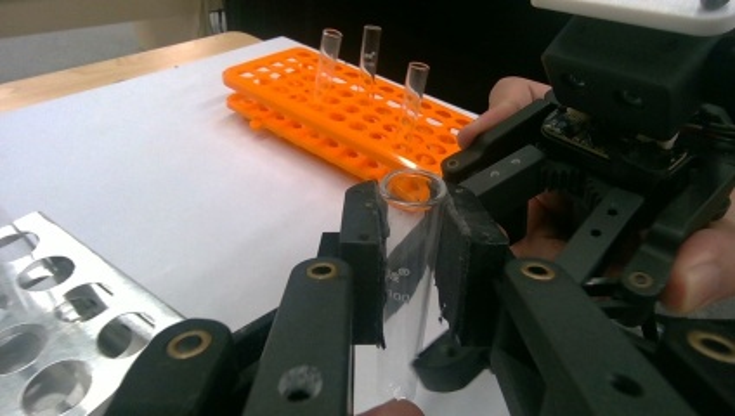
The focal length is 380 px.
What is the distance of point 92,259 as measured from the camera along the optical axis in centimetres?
16.0

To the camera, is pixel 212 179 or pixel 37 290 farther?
pixel 212 179

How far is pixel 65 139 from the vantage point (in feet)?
1.07

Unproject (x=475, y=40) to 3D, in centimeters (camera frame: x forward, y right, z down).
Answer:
(97.8, 28.3, -43.8)

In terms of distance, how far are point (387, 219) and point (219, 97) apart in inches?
15.50

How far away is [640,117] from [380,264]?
9.6cm

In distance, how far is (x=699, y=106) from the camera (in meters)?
0.11

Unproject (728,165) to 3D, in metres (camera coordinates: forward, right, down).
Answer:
(0.118, 0.114, -0.014)

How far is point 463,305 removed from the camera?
0.08 metres

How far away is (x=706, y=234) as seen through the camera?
121 mm

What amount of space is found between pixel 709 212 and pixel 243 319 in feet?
0.74

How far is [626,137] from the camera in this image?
5.00 inches

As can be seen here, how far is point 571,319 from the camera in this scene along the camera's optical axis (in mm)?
60

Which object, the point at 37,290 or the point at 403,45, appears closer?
the point at 37,290

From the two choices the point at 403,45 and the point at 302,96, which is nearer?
the point at 302,96

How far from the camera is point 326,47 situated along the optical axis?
30.3 centimetres

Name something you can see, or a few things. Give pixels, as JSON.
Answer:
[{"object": "glass test tube", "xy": [406, 260]}]

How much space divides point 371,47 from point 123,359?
29.5 centimetres
